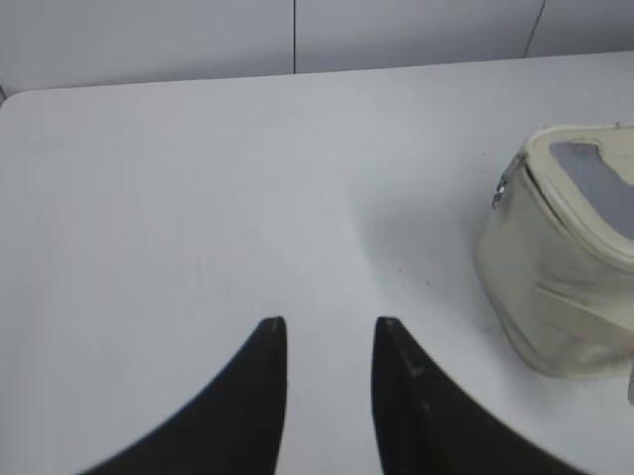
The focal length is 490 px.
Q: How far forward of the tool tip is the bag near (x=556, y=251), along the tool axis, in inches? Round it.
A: roughly 8 inches
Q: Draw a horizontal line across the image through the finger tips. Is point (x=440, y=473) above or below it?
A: below
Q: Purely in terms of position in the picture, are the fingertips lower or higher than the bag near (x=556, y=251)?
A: lower
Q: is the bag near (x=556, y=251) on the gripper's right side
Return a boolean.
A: true
